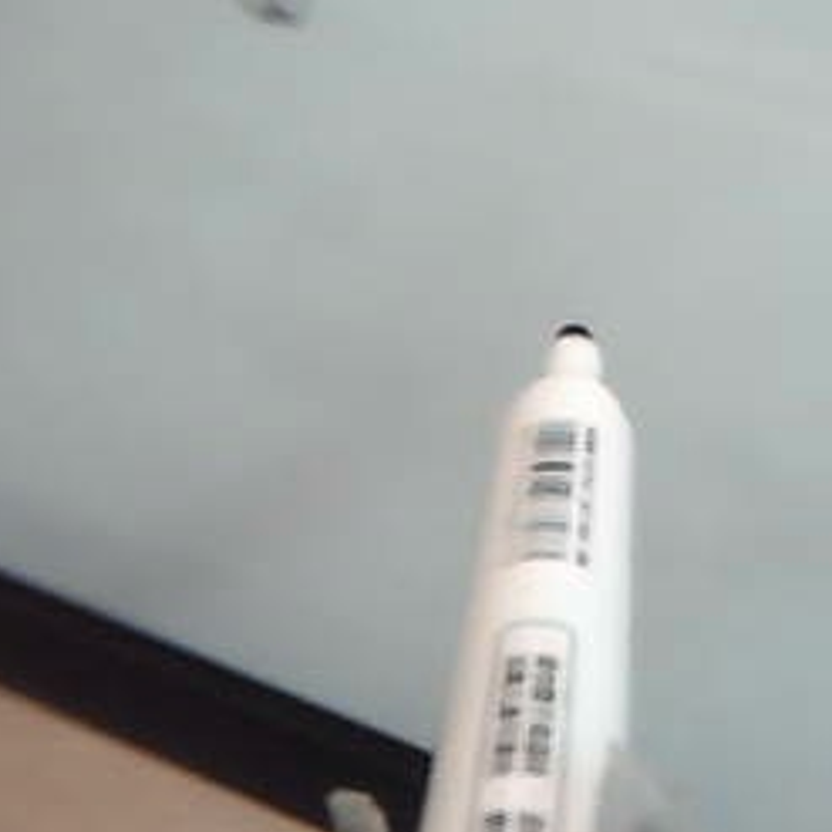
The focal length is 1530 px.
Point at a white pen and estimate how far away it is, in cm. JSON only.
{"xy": [480, 813], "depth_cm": 9.9}
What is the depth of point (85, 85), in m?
0.401
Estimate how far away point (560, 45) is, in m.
0.337
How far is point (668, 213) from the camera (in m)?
0.335
